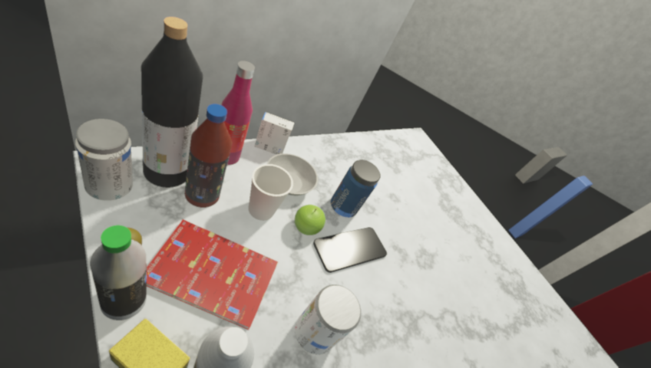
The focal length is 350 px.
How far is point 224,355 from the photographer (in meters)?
0.38

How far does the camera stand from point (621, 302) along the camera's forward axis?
5.188 ft

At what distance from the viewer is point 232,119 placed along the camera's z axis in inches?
26.50

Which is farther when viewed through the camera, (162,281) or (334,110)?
(334,110)

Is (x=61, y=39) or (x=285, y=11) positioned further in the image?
(x=285, y=11)

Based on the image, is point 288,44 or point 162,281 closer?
point 162,281

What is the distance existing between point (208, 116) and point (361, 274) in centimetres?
41.8

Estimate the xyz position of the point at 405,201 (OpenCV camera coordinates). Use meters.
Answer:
(0.206, 0.044, 0.900)

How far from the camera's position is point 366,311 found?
65.5 cm

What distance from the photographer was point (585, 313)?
5.608 ft

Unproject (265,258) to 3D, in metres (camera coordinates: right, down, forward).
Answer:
(-0.110, 0.136, 0.638)

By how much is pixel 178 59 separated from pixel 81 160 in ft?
0.74

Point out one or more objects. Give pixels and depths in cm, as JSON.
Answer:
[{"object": "jar", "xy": [355, 188], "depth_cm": 71.5}, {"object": "bottle", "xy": [239, 109], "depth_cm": 66.3}, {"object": "cup", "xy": [270, 184], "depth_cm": 70.8}, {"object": "phone", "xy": [349, 249], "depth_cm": 72.5}]

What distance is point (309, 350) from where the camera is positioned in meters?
0.56

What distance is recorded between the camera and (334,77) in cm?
124.7

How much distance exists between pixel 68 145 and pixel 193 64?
63.65 inches

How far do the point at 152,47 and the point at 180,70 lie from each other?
1.533ft

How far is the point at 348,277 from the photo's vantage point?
0.69 metres
